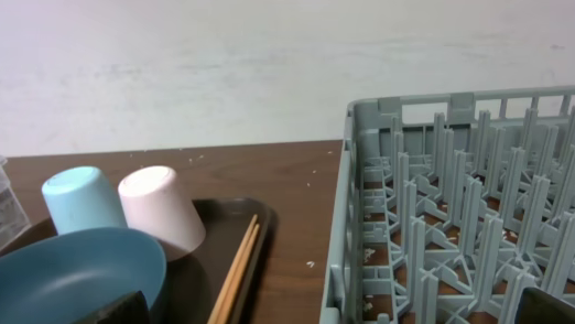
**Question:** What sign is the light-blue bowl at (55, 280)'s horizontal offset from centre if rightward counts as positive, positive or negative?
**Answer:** Negative

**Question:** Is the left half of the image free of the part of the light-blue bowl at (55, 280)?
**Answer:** No

